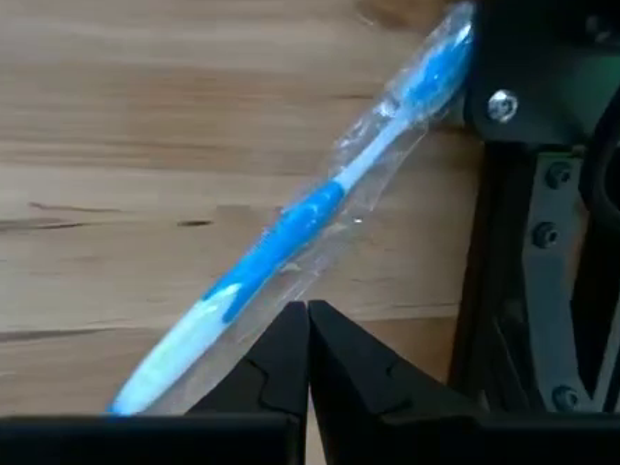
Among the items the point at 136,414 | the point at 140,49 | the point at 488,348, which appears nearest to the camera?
the point at 140,49

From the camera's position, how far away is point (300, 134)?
15.6 centimetres

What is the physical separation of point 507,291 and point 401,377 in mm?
117

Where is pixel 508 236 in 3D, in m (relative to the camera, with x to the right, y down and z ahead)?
(0.070, 0.002, 0.168)

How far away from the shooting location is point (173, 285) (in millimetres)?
156

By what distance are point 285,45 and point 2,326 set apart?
5.24 inches

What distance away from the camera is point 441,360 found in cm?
19.6

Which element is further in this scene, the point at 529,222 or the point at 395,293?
the point at 395,293

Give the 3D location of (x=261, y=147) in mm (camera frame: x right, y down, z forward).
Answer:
(-17, -29, 154)

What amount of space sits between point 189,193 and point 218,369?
0.07 meters

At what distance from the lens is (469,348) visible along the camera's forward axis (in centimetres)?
18.8

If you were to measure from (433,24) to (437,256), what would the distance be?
0.276 feet

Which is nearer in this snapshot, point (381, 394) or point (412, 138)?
point (381, 394)

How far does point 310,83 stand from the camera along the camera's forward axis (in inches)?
6.03

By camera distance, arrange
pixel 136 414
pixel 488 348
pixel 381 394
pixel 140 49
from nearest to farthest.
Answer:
pixel 381 394, pixel 140 49, pixel 136 414, pixel 488 348

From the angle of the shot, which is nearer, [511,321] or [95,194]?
[95,194]

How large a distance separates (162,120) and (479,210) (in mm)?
121

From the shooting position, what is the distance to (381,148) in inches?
6.21

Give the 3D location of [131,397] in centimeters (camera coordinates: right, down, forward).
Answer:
(-6.4, 5.9, 15.7)

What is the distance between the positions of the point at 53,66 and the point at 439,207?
14.0 cm

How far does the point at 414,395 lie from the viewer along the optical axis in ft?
0.21

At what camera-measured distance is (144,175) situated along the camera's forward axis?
5.71 inches

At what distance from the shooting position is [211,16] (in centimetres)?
14.0
